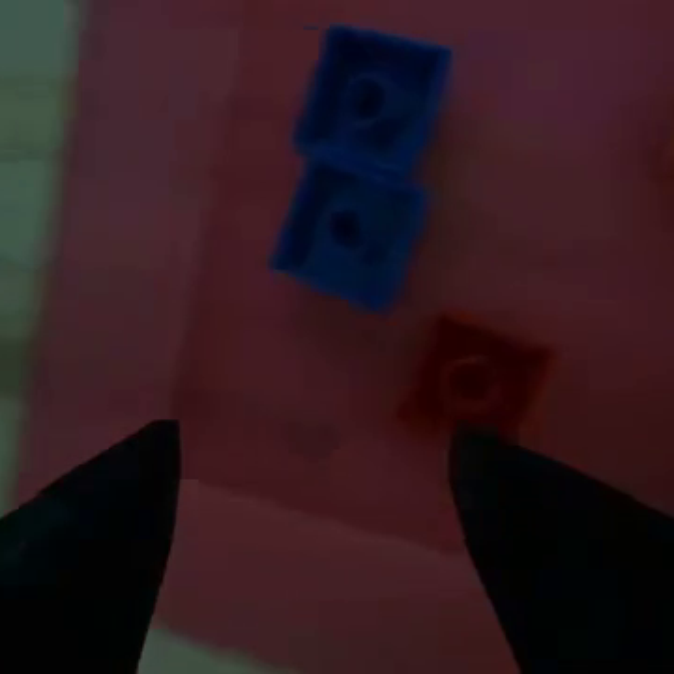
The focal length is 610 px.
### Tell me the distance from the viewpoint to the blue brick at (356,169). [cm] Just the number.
15.6

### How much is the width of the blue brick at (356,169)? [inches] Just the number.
1.3

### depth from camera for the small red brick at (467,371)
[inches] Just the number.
6.2

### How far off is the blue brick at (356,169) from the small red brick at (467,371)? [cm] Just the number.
5.9

